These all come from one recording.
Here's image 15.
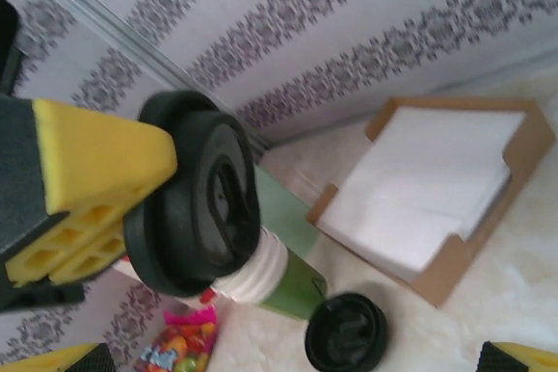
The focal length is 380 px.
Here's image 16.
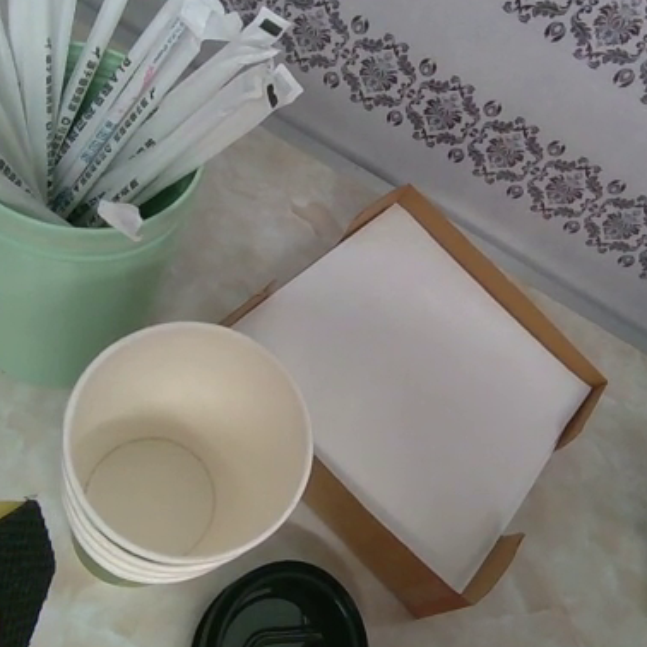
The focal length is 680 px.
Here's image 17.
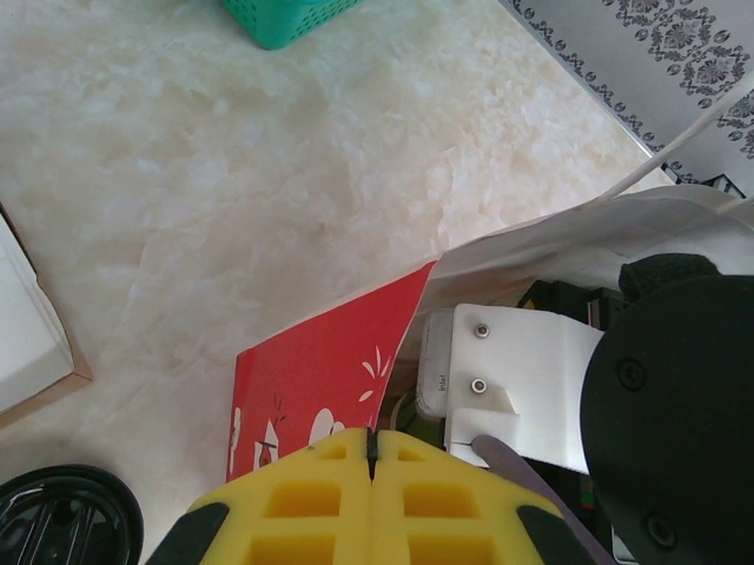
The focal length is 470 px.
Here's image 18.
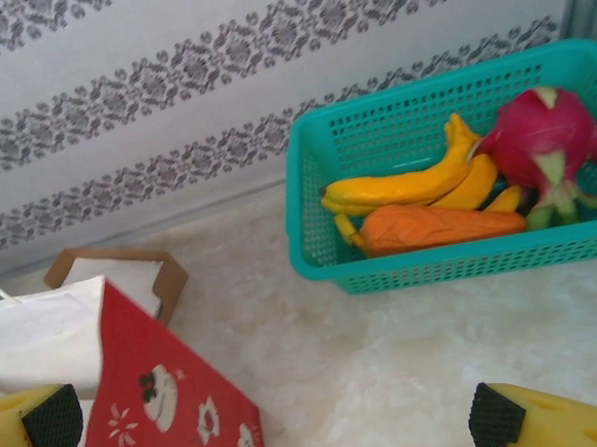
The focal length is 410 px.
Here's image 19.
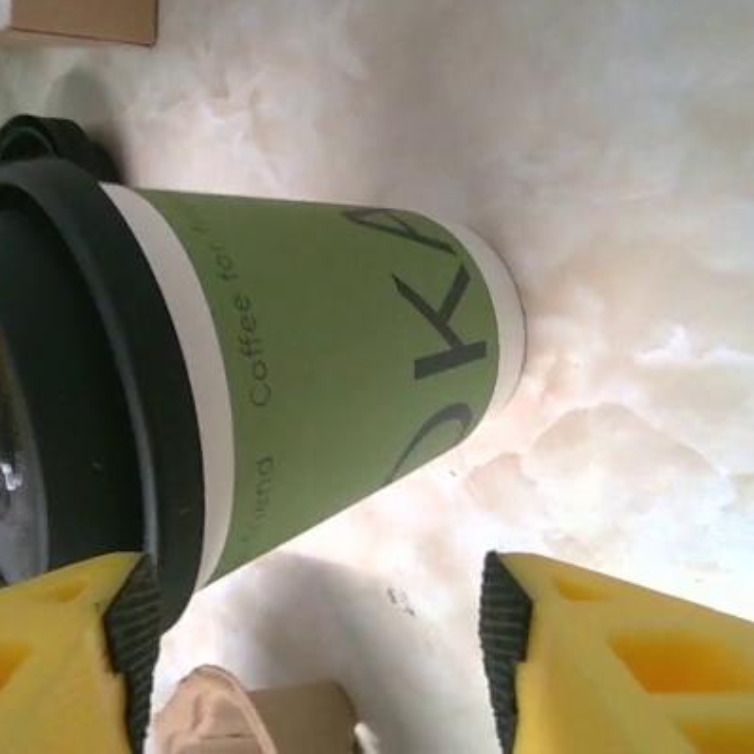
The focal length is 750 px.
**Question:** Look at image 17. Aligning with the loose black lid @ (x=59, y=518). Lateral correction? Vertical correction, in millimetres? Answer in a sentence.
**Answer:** In the plane at right angles to the fingers, the tool must move to align with the loose black lid @ (x=59, y=518) by 178 millimetres to the left and 162 millimetres down.

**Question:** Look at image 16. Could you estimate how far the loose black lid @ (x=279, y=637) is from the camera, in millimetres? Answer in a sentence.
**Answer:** The loose black lid @ (x=279, y=637) has a depth from the camera of 344 millimetres.

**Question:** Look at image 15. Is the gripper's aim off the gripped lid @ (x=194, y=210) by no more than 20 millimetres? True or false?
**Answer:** false

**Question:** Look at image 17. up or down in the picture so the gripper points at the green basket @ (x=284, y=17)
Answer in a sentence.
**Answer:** Pointing the TCP at the green basket @ (x=284, y=17) means moving it in the image up.

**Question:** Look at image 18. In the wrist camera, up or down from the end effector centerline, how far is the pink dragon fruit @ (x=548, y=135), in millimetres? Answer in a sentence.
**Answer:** The gripper's vertical error to the pink dragon fruit @ (x=548, y=135), expressed in its own frame, is 3 millimetres up.

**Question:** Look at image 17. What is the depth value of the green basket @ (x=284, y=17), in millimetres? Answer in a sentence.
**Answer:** The depth at the green basket @ (x=284, y=17) is 358 millimetres.

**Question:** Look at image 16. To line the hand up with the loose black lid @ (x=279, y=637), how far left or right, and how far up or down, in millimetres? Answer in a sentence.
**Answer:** Aligning the claw with the loose black lid @ (x=279, y=637) in the gripper's own frame takes 51 millimetres to the left and 237 millimetres down.

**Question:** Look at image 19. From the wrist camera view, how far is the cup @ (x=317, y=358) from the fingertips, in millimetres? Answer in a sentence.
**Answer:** The straight-line distance between the gripper tips and the cup @ (x=317, y=358) is 45 millimetres.

